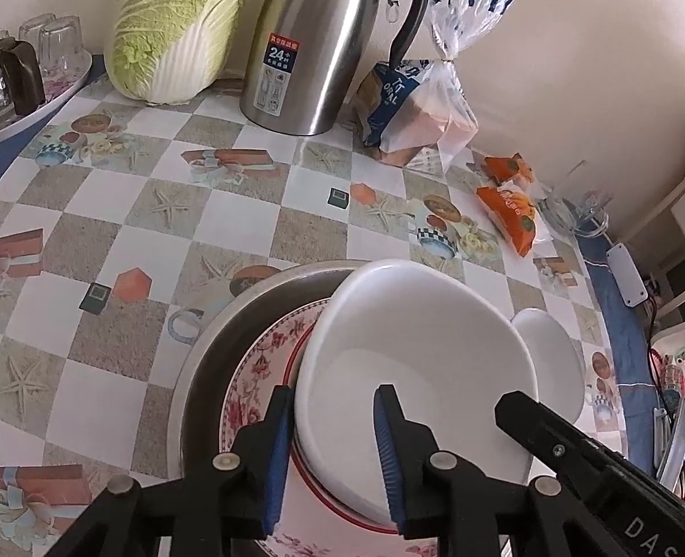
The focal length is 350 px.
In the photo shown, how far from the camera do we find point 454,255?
369 millimetres

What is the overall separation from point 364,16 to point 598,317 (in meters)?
0.508

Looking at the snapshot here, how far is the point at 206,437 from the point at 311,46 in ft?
1.166

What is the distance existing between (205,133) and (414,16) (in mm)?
253

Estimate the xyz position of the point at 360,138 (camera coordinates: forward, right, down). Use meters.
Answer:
(0.431, 0.024, -0.182)

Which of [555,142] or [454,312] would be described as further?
[555,142]

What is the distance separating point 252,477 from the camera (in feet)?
0.238

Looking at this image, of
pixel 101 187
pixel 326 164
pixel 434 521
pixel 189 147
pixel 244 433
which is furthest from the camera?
pixel 326 164

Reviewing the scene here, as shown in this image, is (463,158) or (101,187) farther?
(463,158)

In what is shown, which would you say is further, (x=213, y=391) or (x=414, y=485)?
(x=213, y=391)

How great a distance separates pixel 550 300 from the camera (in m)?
0.398

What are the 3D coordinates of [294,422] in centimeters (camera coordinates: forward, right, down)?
(10.9, -1.6, 4.8)

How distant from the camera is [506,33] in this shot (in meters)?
0.375

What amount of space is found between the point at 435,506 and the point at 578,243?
61.6cm

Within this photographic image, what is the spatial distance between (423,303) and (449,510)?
10.8 centimetres

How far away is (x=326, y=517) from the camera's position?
16.6 cm

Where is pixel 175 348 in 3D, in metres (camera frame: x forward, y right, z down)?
(0.222, -0.116, 0.047)

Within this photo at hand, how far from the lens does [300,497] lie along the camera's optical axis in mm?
166

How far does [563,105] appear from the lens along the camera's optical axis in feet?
1.477

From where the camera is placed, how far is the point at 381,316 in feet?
0.526

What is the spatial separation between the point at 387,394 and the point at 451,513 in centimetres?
5.5

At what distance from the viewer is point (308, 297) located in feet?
0.697

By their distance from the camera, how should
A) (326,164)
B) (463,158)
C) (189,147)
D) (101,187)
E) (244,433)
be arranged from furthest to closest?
(463,158), (326,164), (189,147), (101,187), (244,433)
